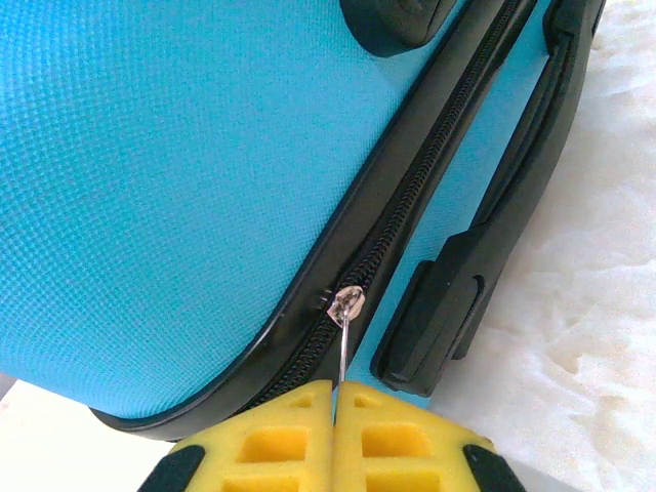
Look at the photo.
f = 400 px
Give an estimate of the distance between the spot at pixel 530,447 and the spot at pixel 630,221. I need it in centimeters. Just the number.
11.1

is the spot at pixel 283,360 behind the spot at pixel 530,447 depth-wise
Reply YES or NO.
NO

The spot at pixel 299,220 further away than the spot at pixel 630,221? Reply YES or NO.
NO

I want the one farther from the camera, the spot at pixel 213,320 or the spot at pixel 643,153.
spot at pixel 643,153

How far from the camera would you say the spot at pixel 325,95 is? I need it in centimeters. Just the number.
9.3

